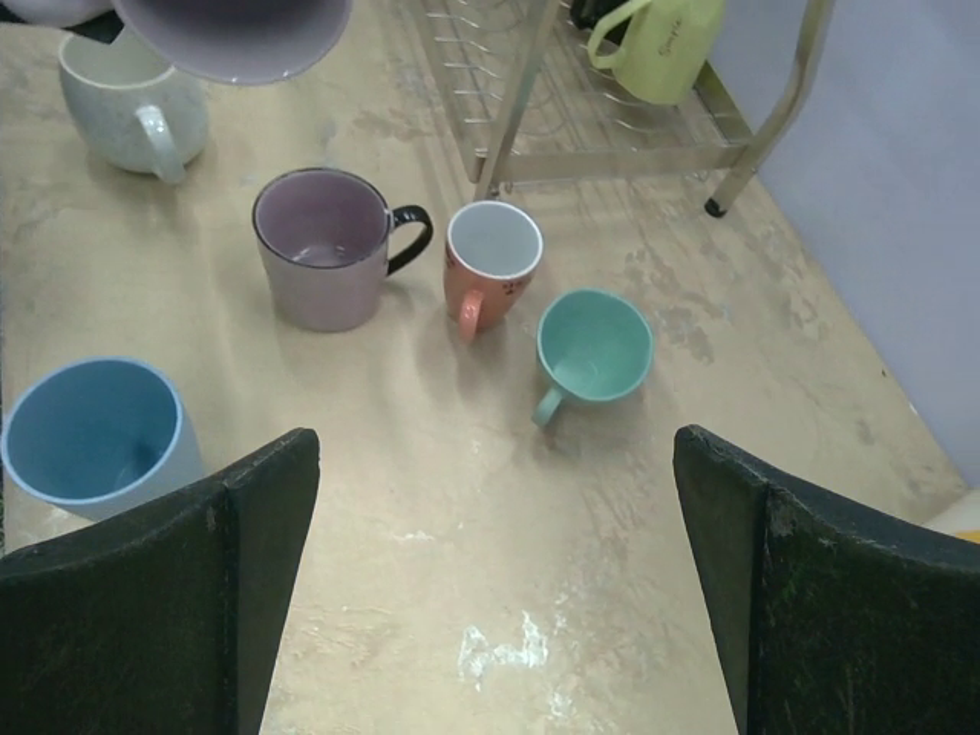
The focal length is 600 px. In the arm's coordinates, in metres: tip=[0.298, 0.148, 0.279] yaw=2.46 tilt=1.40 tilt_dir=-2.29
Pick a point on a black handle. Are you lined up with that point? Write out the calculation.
Black handle: at (420, 219)
Where the gripper would land if lowered vertically: (414, 603)
Gap right in the picture ≈ -0.018 m
Gap up in the picture ≈ 0.249 m
Picture right, in the arm's axes = (cos(yaw), sin(yaw)) = (cos(2.46), sin(2.46)) = (-0.777, 0.630)
Picture up, in the arm's axes = (-sin(yaw), cos(yaw)) = (-0.630, -0.777)
Move = gap right · picture right + gap up · picture up = -0.018 · (-0.777, 0.630) + 0.249 · (-0.630, -0.777) = (-0.143, -0.205) m
Target = tip + move = (0.298, 0.148) + (-0.143, -0.205) = (0.155, -0.057) m
Distance to move = √((-0.143)² + (-0.205)²) = 0.250 m
Lined up (within 0.02 m)? 0.250 ≥ 0.02, so no
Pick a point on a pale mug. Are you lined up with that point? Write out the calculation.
Pale mug: at (130, 107)
Where the gripper would land if lowered vertically: (414, 603)
Gap right in the picture ≈ -0.230 m
Gap up in the picture ≈ 0.315 m
Picture right, in the arm's axes = (cos(yaw), sin(yaw)) = (cos(2.46), sin(2.46)) = (-0.777, 0.630)
Picture up, in the arm's axes = (-sin(yaw), cos(yaw)) = (-0.630, -0.777)
Move = gap right · picture right + gap up · picture up = -0.230 · (-0.777, 0.630) + 0.315 · (-0.630, -0.777) = (-0.020, -0.390) m
Target = tip + move = (0.298, 0.148) + (-0.020, -0.390) = (0.278, -0.242) m
Distance to move = √((-0.020)² + (-0.390)²) = 0.391 m
Lined up (within 0.02 m)? 0.391 ≥ 0.02, so no
